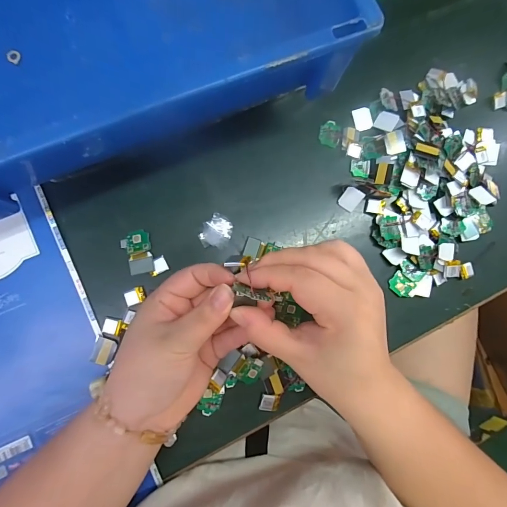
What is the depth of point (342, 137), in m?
0.33
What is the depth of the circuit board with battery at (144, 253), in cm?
29.7
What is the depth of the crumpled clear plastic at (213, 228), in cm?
30.7
